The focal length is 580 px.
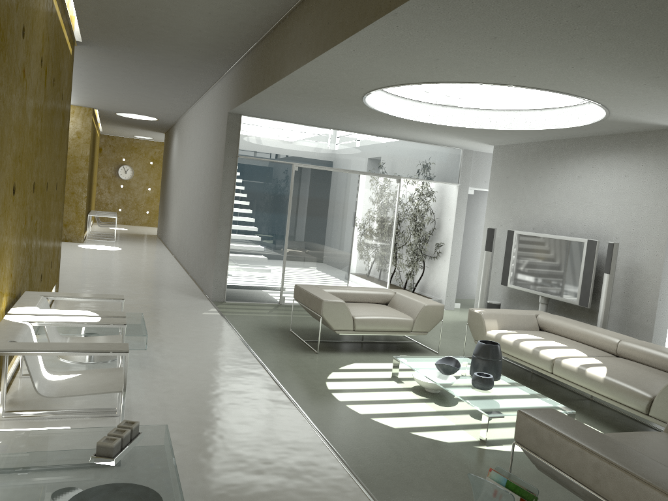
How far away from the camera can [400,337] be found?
7235 millimetres

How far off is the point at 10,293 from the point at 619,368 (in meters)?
4.78

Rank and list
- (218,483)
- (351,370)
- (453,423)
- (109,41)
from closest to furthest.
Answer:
(218,483) → (453,423) → (351,370) → (109,41)

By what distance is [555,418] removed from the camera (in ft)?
9.83

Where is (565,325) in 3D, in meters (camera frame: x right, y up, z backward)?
(2.44, -0.79, -6.08)

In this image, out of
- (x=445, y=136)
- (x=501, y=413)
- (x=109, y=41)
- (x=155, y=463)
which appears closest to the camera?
(x=155, y=463)

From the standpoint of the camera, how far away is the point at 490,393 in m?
4.59

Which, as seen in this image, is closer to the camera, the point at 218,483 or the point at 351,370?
the point at 218,483

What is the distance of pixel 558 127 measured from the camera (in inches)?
261

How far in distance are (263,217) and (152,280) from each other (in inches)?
100

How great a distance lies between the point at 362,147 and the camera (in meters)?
8.92

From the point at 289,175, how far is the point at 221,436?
17.5ft

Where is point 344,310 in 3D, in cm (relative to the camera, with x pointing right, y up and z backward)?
(11, -63, -608)

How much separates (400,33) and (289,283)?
5.42 metres

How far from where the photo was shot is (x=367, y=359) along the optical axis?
6.01 metres

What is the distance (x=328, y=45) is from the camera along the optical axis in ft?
14.2

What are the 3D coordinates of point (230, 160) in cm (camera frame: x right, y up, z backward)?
(-147, 129, -823)

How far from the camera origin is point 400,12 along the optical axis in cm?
334

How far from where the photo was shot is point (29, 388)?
4.23 meters

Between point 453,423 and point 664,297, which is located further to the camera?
point 664,297

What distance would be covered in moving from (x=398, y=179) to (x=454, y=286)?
210 centimetres

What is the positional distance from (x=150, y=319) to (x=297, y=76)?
133 inches

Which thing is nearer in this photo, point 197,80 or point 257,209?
point 257,209
